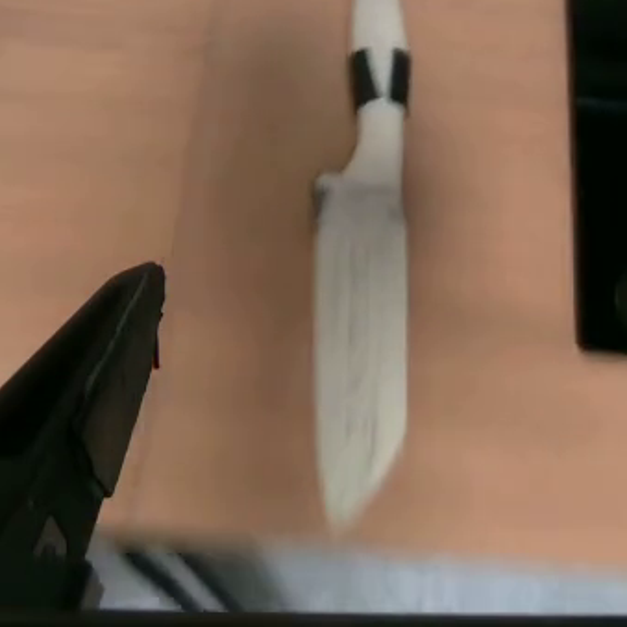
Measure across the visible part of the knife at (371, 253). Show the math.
Actual span ≈ 4.7 cm
Edges: (315, 253), (408, 253)
Span in the image = 408 − 315 = 93 px
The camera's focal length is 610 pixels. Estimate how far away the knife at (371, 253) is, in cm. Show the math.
Distance = focal length × actual span ÷ span in the image = 610 × 4.7 ÷ 93 = 30.8 cm
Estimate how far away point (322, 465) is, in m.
0.27
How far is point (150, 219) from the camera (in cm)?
31.3
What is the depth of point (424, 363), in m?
0.30
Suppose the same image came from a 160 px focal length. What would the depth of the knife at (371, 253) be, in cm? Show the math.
Distance = focal length × actual span ÷ span in the image = 160 × 4.7 ÷ 93 = 8.1 cm
